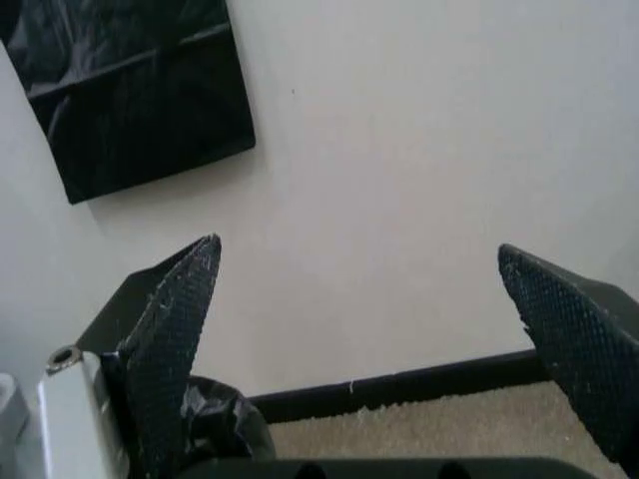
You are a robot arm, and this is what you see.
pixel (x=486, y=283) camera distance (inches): 20.0
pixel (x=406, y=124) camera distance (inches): 17.3
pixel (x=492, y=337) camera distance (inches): 21.3
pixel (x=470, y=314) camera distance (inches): 20.9
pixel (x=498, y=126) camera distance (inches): 16.9
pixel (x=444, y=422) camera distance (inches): 21.7
